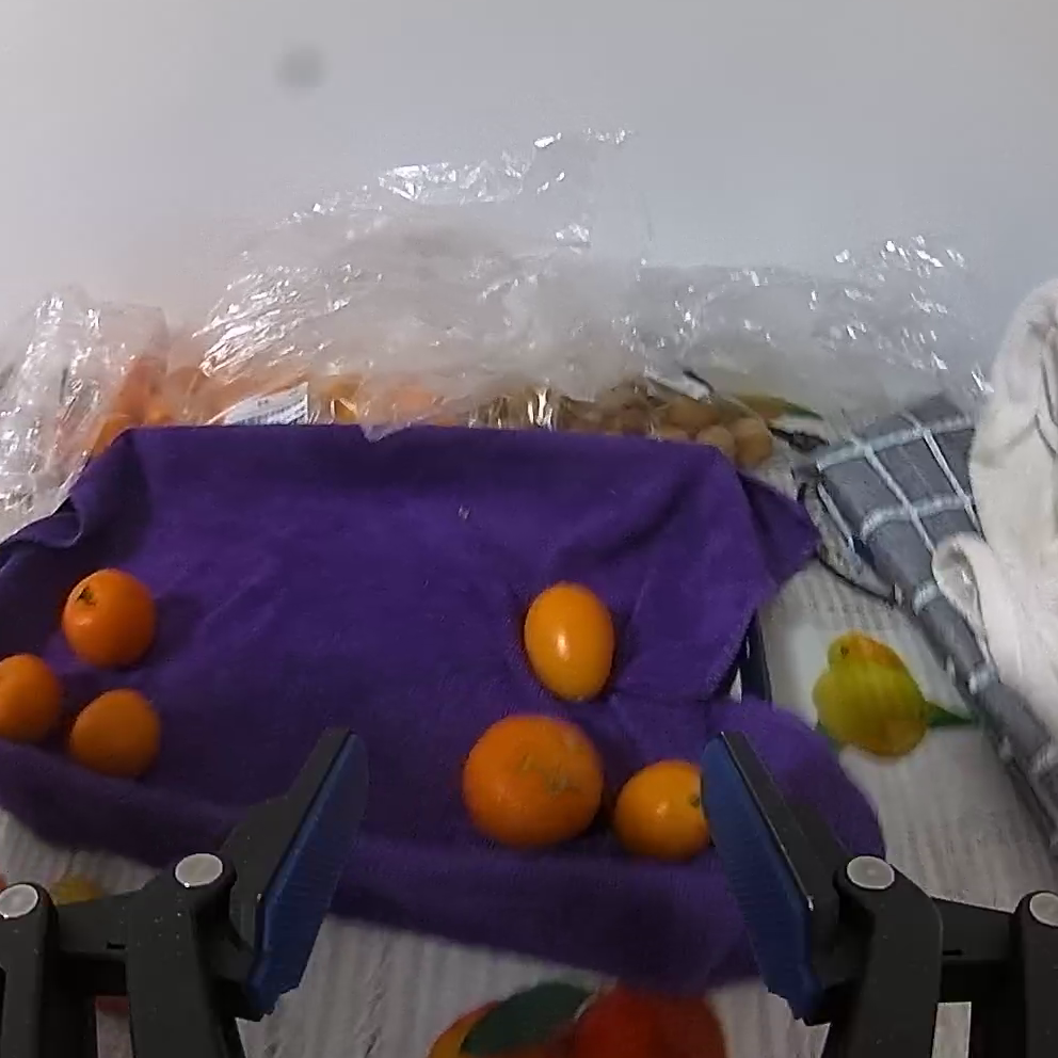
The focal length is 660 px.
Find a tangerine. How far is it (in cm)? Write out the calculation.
Position in the image: (534, 779)
Opposite edges: (461, 781), (605, 781)
Span in pixels = 605 - 461 = 144 px
Physical span: about 4.2 cm
Distance = focal length * physical span / span in pixels = 660 * 4.2 / 144 = 19.2 cm
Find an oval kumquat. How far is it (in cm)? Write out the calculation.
Position in the image: (568, 638)
Opposite edges: (569, 582), (569, 700)
Span in pixels = 700 - 582 = 118 px
Physical span: about 4.1 cm
Distance = focal length * physical span / span in pixels = 660 * 4.1 / 118 = 22.9 cm
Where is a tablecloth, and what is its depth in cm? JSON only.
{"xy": [554, 1044], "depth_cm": 14.8}
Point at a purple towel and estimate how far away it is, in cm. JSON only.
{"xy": [361, 575], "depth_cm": 27.9}
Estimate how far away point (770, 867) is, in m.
0.079
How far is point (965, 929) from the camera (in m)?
0.064
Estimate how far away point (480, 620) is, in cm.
25.8
